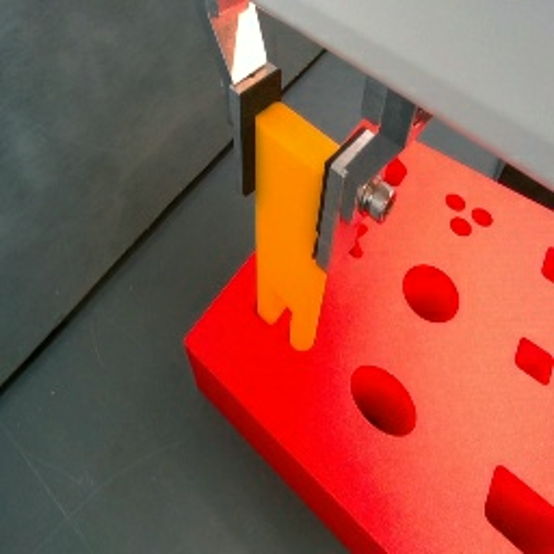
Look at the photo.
- distance camera to the spot at pixel column 122, row 410: 233 mm
- the spot at pixel column 358, row 340 distance to camera: 201 mm
- the red block located at column 444, row 444 z distance from camera: 172 mm
- depth order the spot at pixel column 390, row 267 vs the spot at pixel column 282, row 533 - farther: the spot at pixel column 390, row 267
- camera range to the spot at pixel column 174, row 349: 255 mm
- measured depth of the spot at pixel column 364, row 358: 195 mm
